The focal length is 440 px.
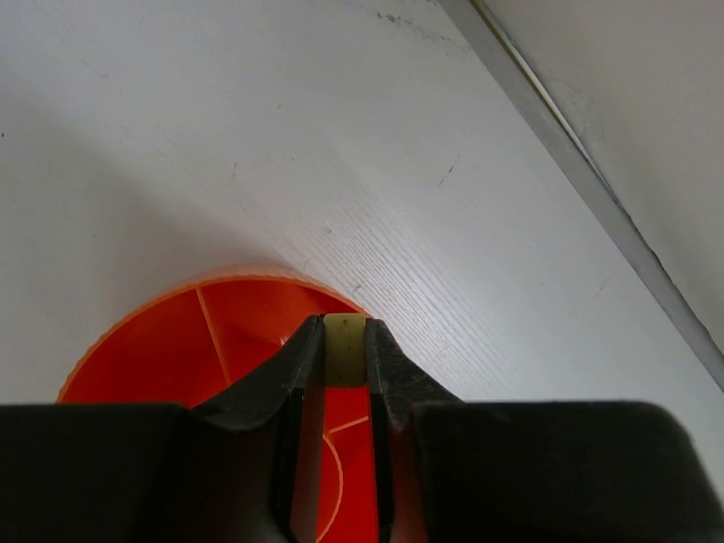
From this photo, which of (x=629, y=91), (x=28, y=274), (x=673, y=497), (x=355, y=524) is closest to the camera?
(x=673, y=497)

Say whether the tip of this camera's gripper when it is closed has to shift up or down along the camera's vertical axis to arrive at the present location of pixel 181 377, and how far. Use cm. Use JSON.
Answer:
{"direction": "down", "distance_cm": 3.3}

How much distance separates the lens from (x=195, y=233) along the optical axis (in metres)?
0.25

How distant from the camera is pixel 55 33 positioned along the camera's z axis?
221mm

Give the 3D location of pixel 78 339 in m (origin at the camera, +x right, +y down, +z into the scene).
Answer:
(-0.156, 0.034, 0.239)

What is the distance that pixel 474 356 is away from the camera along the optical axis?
0.995ft

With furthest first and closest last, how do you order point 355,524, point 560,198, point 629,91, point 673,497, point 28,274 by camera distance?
point 560,198 → point 629,91 → point 28,274 → point 355,524 → point 673,497

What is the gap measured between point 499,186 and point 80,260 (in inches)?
10.02

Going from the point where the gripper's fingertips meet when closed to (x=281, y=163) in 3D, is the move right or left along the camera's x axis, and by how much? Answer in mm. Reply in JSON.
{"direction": "left", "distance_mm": 43}

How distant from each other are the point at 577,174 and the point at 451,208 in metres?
0.10

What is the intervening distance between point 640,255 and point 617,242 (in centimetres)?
3.0

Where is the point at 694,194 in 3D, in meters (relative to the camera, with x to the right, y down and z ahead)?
(0.209, -0.053, 0.279)

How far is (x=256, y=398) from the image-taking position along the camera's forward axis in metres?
0.08

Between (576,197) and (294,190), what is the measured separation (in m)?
0.20

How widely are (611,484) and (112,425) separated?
0.119ft

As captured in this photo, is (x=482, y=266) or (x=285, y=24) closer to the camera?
(x=285, y=24)

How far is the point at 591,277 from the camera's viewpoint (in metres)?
0.32

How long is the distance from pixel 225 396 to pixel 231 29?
0.23 metres

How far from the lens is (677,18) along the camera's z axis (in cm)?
21.0

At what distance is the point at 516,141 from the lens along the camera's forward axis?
0.965 ft

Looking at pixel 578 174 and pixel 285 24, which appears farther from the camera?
pixel 578 174

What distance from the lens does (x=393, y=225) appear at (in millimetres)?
278

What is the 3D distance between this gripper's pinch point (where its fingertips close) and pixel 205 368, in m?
0.11

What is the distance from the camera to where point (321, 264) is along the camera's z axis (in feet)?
0.88

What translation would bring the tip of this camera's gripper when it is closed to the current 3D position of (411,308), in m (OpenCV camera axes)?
(0.036, 0.003, 0.138)

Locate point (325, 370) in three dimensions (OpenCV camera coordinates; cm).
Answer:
(-1.1, 2.6, 12.6)
